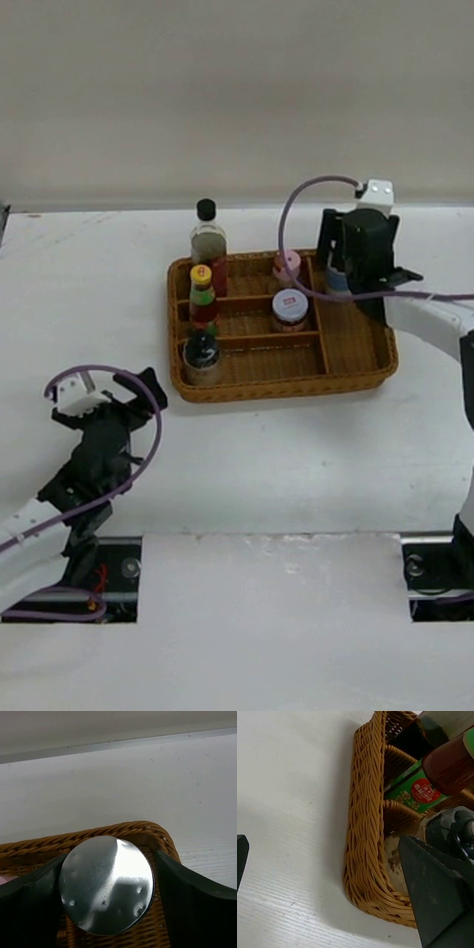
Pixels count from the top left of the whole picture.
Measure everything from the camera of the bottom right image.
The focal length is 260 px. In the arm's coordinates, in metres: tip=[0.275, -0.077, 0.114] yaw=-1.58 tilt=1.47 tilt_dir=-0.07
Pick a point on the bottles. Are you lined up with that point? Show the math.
Bottles: pixel (468, 752)
Spot straight below the gripper: (263, 886)
Gap right in the image ≈ 0.129 m
Gap up in the image ≈ 0.105 m
Image right, in the arm's axes = (cos(yaw), sin(yaw)) = (cos(-1.58), sin(-1.58)) = (-0.009, -1.000)
Image up, in the arm's axes = (-sin(yaw), cos(yaw)) = (1.000, -0.009)
Move = gap right × image right + gap up × image up = 0.129 × (-0.009, -1.000) + 0.105 × (1.000, -0.009) = (0.104, -0.130) m
Target = tip + move = (0.275, -0.077) + (0.104, -0.130) = (0.379, -0.207) m
Length of the move = √(0.104² + (-0.130)²) = 0.166 m
Lined up (within 0.02 m)? 0.166 ≥ 0.02, so no
